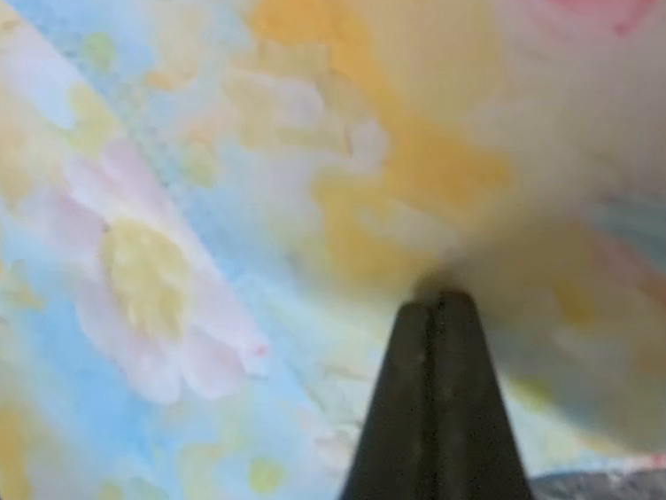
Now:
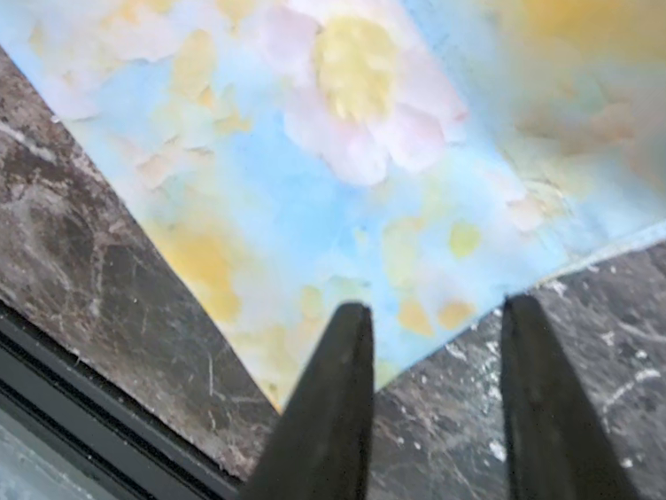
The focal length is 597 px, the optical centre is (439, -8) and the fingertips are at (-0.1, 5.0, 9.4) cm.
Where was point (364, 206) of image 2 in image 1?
[159, 422]
